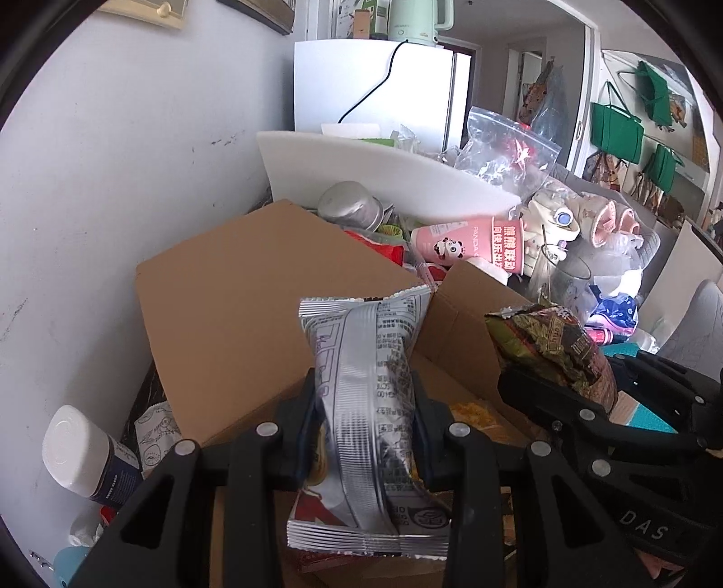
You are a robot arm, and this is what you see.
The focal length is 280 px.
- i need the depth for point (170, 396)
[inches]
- 5.7 inches, roughly.
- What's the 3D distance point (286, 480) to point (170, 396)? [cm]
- Estimated: 13.3 centimetres.
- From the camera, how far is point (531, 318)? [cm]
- Around 10.0 centimetres.
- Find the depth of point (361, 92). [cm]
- Somewhere near 60.8 centimetres.
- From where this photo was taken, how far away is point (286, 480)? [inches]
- Estimated at 2.6 inches.
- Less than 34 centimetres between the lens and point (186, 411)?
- yes
